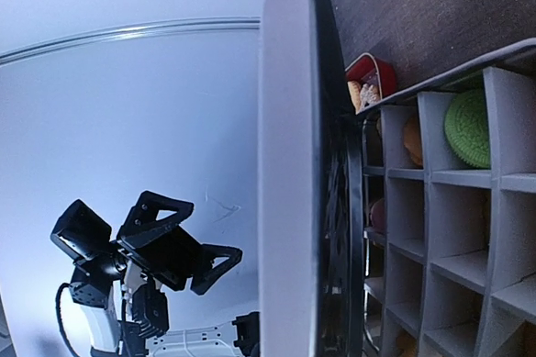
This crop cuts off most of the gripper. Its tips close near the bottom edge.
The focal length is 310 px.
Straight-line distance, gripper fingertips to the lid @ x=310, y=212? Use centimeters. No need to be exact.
It measures 6 cm.
